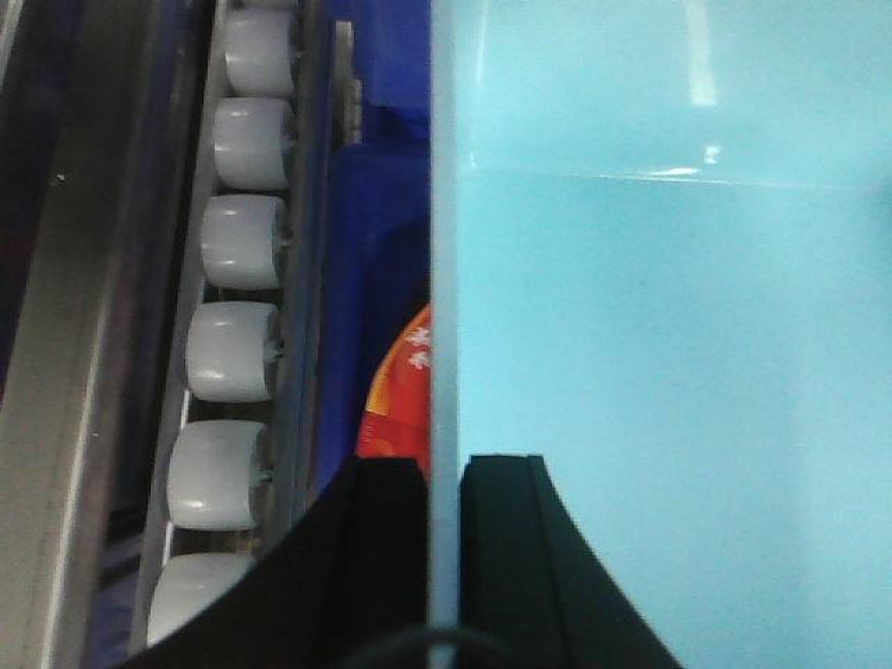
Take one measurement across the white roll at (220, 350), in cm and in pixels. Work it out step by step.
Actual span ≈ 3.1 cm
Endpoints: (187, 349), (275, 354)
Apparent span = sqrt((275 - 187)^2 + (354 - 349)^2) = 88 px
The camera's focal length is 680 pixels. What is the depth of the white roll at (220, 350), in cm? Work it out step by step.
Depth = focal length * actual span / apparent span = 680 * 3.1 / 88 = 24.0 cm
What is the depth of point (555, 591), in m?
0.078
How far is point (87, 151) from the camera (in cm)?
25.7
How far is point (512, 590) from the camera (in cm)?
7.9
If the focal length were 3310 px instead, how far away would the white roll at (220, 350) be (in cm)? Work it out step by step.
Depth = focal length * actual span / apparent span = 3310 * 3.1 / 88 = 116.6 cm
